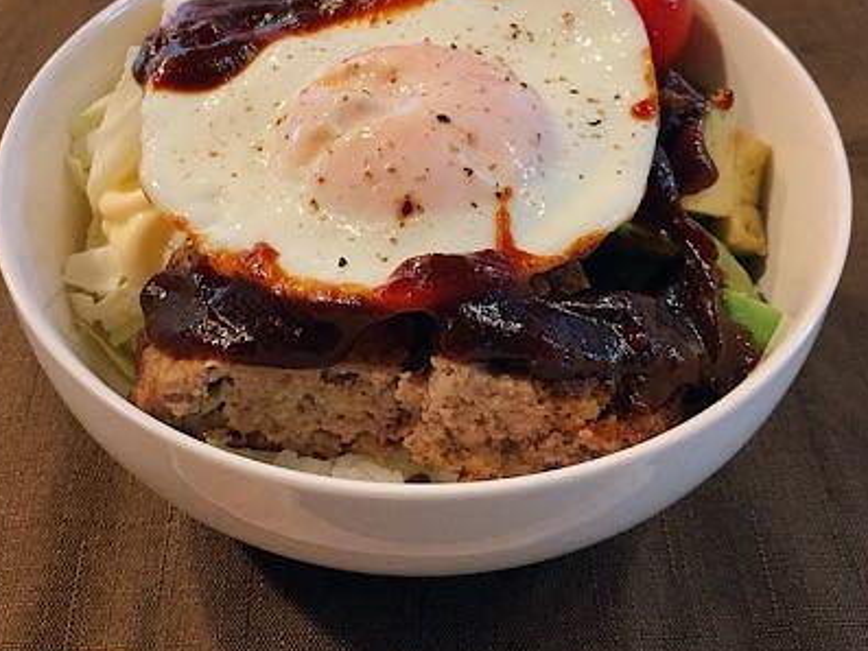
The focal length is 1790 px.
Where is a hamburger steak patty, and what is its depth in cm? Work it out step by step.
Pixel: (394, 413)
Opposite edges: (132, 396), (674, 422)
Apparent size = √((674 − 132)² + (422 − 396)²) = 543 px
Actual size ≈ 10.1 cm
Distance = focal length × actual size / apparent size = 1790 × 10.1 / 543 = 33.3 cm
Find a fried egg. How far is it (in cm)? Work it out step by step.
Pixel: (420, 132)
Opposite edges: (149, 197), (652, 75)
Apparent size = √((652 − 149)² + (197 − 75)²) = 518 px
Actual size ≈ 10.1 cm
Distance = focal length × actual size / apparent size = 1790 × 10.1 / 518 = 34.9 cm
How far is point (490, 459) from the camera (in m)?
0.33
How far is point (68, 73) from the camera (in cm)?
37.8
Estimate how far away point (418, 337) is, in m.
0.34
